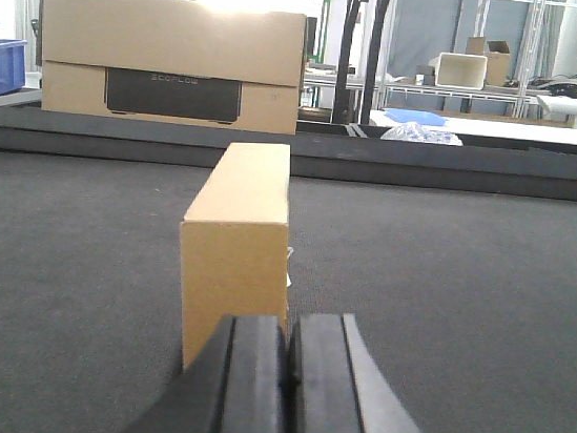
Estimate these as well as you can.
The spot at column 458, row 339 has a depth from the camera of 47.3 centimetres.
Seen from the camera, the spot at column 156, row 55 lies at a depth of 94.9 centimetres.
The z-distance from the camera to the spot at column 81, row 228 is 63.3 centimetres.
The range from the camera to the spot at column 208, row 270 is 27.5 centimetres.
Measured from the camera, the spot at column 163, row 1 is 92.6 centimetres away.
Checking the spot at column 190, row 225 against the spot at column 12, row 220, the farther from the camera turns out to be the spot at column 12, row 220.
